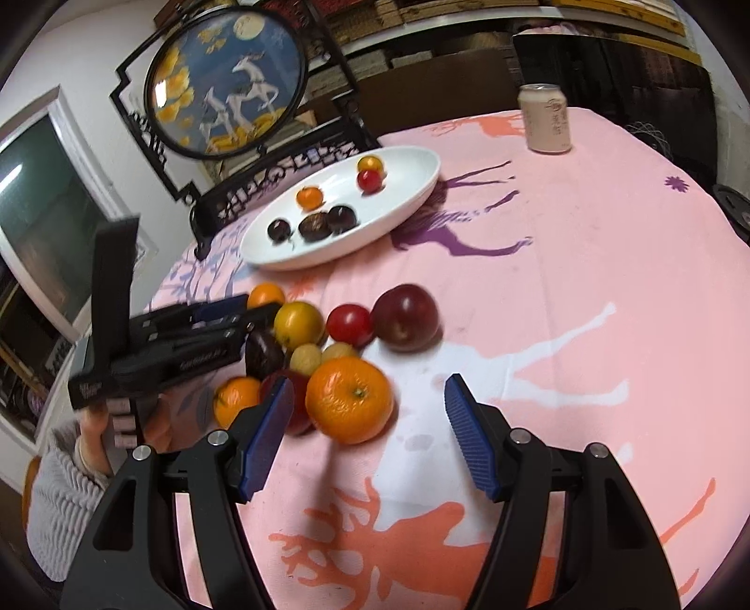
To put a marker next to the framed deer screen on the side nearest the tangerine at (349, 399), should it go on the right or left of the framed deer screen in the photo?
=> Right.
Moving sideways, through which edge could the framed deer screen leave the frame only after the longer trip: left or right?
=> Right.
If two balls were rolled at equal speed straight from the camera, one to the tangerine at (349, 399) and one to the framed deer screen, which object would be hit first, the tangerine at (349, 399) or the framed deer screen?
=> The tangerine.
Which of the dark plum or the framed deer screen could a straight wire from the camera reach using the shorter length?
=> The dark plum.
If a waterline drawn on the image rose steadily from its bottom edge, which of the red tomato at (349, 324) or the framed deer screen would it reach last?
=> The framed deer screen.
